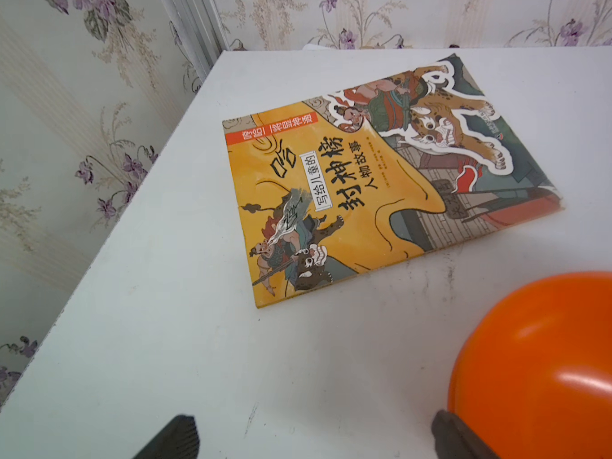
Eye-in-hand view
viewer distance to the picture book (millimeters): 248
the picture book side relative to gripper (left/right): right
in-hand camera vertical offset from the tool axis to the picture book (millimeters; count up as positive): +33
